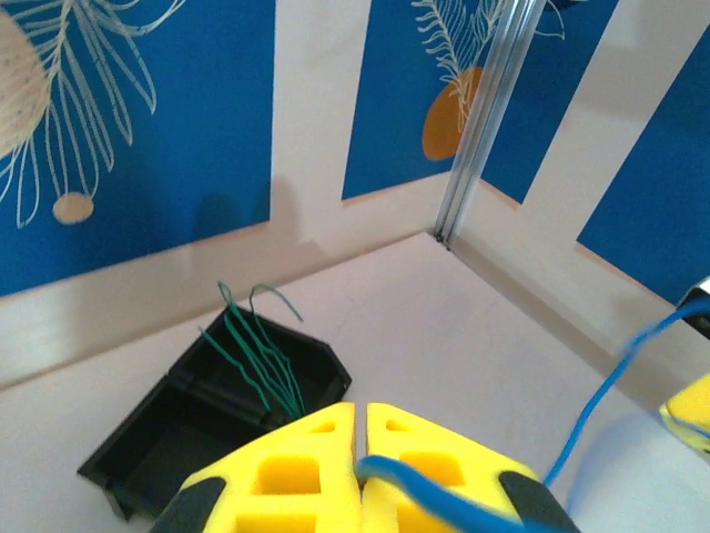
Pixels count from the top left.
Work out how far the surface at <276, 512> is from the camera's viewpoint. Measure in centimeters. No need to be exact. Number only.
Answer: 6
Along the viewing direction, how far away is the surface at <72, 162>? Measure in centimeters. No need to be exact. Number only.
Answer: 42
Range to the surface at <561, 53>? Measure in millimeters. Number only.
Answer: 632
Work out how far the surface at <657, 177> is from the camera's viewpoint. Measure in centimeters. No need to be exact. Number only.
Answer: 59
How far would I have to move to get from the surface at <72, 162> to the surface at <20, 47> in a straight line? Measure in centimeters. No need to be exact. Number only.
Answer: 10
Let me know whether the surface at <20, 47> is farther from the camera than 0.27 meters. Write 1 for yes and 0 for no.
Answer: 1
